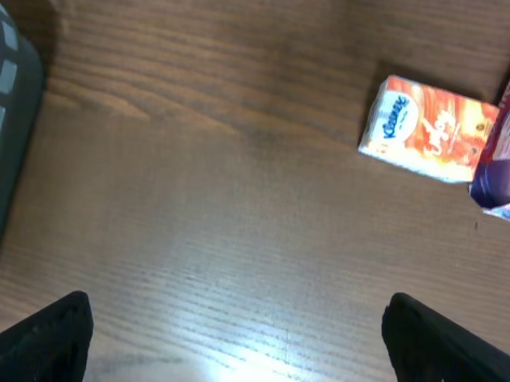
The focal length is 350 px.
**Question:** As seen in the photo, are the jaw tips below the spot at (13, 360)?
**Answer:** No.

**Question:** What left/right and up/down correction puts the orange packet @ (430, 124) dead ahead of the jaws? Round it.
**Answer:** The offset is 13 cm right and 1 cm up.

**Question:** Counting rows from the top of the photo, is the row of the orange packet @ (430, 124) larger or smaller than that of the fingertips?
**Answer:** The row number is smaller for the orange packet @ (430, 124).

